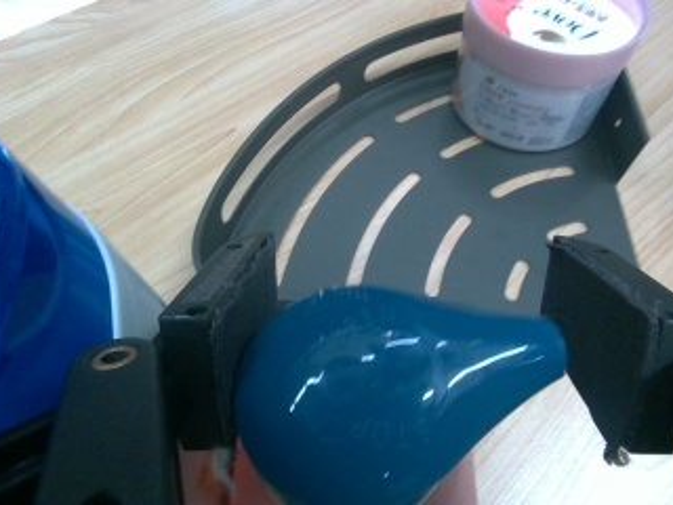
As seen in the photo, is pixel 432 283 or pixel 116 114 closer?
pixel 432 283

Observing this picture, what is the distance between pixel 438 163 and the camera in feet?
0.89

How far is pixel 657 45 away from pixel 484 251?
0.24m

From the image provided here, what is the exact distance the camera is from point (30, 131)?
302 mm

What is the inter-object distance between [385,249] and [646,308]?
0.581 ft

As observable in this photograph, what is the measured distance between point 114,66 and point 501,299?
0.31 meters

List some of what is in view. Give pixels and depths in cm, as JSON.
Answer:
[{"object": "glossy teal pear-shaped bottle", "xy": [388, 388], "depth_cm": 6.8}]

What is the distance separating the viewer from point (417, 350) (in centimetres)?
7.0

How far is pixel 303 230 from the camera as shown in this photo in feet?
0.82

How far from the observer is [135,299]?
7.6cm

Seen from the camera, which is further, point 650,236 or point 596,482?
point 650,236

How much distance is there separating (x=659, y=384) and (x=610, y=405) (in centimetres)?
1.0

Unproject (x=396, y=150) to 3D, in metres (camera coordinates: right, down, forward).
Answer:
(0.037, -0.063, 0.278)

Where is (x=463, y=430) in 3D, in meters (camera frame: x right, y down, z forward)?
(0.020, 0.027, 0.069)

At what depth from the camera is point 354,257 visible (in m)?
0.24

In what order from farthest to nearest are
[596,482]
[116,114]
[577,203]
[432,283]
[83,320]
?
1. [116,114]
2. [577,203]
3. [432,283]
4. [596,482]
5. [83,320]

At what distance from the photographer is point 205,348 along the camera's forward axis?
2.75 inches

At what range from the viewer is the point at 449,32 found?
0.29 metres
